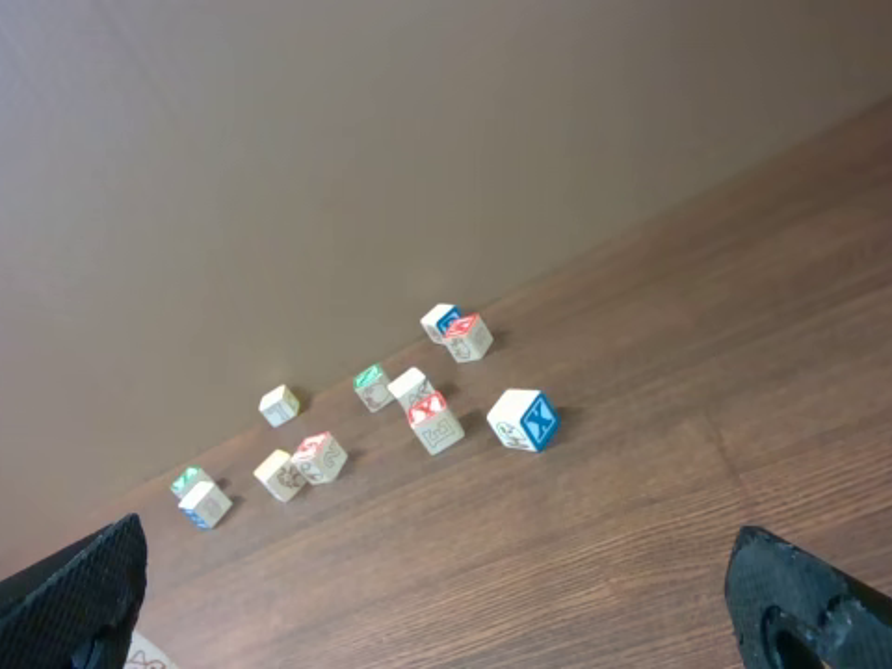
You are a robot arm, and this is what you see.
Q: lateral offset of the small wooden cube at (320, 456) from the end effector's fingertips. A rough figure will do. Tell me briefly. Should be 4 inches to the left.
Forward gap along the approach axis between gripper tips and the small wooden cube at (320, 456)? A rough figure will do. Tell me briefly. About 14 inches along the axis.
